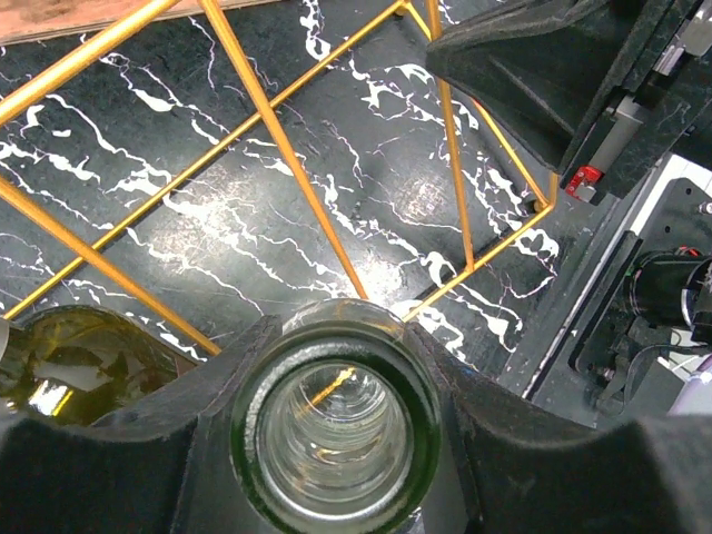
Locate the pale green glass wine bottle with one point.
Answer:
(336,439)

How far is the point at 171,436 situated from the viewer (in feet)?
0.186

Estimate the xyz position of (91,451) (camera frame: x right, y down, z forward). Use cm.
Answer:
(-2.2, 1.6, 4.0)

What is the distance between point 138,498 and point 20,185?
0.343m

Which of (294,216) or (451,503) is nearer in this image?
(451,503)

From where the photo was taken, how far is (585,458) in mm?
38

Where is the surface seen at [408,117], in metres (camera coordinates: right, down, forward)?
(0.041, -0.116, 0.375)

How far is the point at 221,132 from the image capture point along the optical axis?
1.129 feet

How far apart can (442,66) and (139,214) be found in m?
0.225

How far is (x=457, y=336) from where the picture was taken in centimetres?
39.3

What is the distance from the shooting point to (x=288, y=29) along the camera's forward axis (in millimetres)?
352

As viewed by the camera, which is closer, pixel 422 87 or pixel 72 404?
pixel 72 404

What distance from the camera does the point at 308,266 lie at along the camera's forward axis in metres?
0.363

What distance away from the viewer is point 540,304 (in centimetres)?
40.8

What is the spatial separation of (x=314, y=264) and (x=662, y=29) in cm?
26.8

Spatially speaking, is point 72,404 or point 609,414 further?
point 609,414

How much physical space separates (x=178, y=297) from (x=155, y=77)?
15.5cm

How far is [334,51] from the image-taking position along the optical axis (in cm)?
35.6
